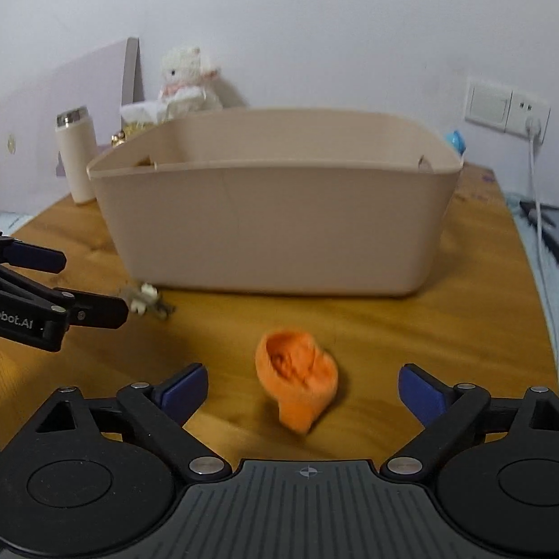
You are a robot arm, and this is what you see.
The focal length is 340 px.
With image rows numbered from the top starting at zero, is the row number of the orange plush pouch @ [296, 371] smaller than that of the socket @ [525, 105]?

no

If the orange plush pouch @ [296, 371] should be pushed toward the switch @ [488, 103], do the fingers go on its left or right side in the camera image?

left

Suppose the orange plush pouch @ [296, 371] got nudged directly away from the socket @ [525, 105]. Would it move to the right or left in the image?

left

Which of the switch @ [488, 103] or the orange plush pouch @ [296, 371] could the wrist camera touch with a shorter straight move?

the orange plush pouch

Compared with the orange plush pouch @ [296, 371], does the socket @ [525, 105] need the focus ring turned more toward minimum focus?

no

